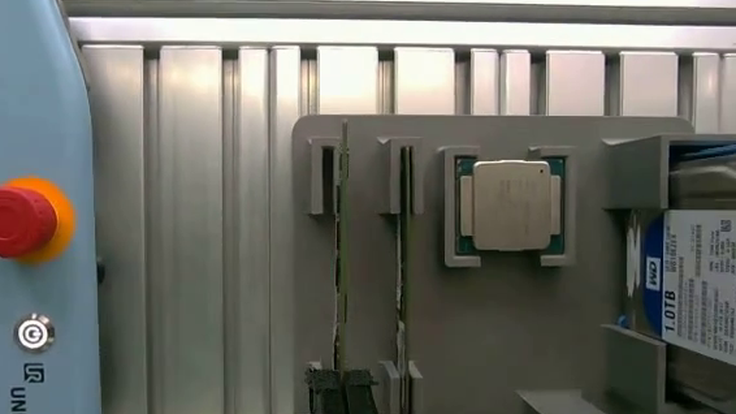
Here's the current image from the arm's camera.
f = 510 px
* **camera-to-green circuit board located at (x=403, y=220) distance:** 236 millimeters
